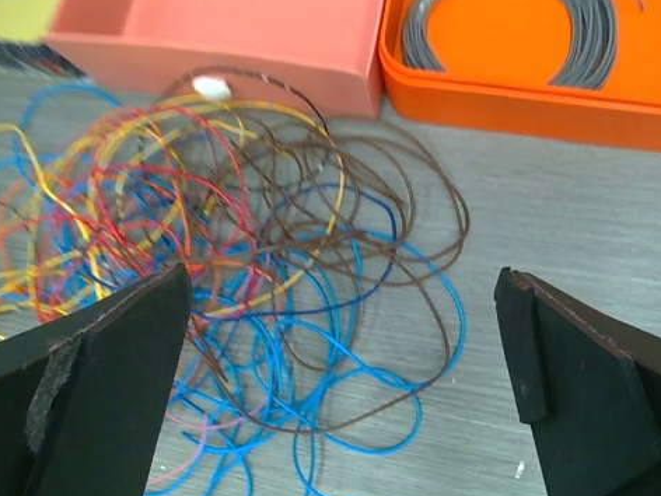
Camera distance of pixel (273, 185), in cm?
32
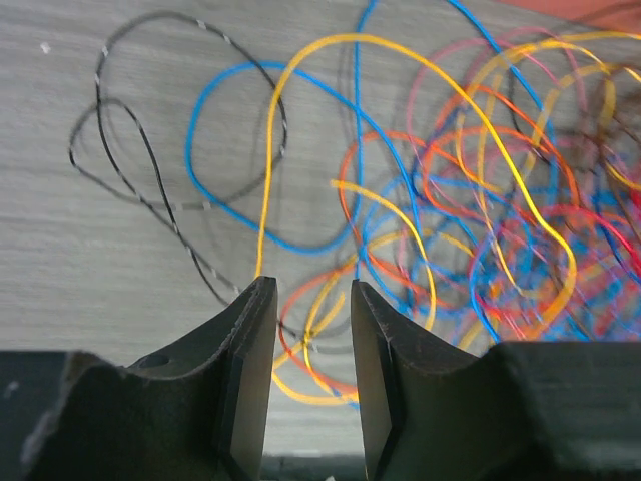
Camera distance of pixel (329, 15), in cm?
19
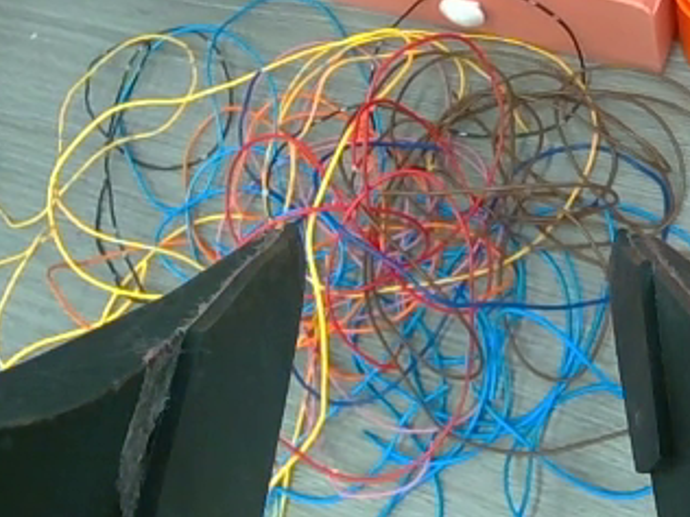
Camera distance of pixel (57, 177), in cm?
50
